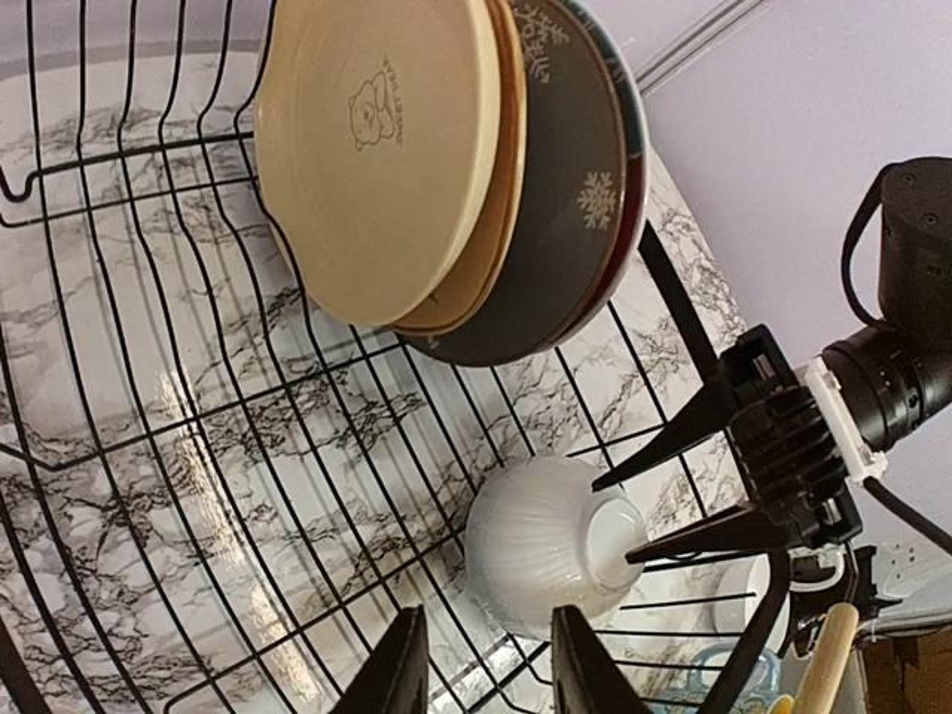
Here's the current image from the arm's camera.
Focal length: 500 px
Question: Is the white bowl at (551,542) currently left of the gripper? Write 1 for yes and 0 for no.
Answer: 0

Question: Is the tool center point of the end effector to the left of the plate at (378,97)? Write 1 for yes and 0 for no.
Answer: 0

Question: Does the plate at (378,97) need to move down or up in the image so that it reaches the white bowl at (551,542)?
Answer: down

